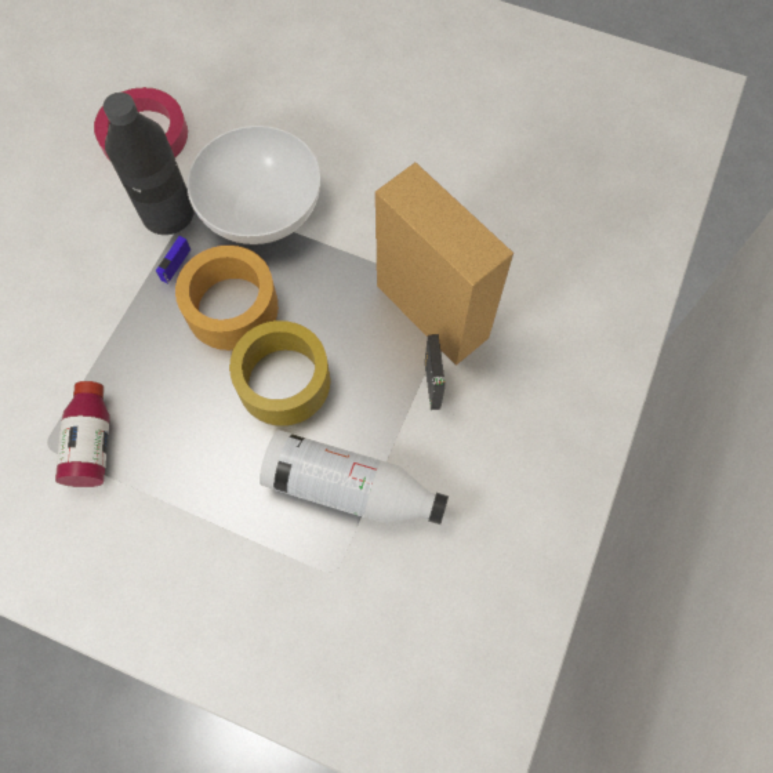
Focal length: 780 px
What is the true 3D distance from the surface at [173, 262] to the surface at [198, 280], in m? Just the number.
0.047
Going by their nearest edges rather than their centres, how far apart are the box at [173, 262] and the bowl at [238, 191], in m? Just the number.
0.029
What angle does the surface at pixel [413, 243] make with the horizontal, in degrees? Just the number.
90
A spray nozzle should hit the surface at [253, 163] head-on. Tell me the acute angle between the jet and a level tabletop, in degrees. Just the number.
48
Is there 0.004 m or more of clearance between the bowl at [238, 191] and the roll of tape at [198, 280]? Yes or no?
yes
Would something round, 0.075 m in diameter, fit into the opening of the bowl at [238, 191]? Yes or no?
yes
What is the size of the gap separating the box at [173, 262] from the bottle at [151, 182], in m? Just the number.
0.022
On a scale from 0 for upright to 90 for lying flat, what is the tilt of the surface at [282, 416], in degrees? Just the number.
2
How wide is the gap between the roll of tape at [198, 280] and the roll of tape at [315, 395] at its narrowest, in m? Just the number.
0.007
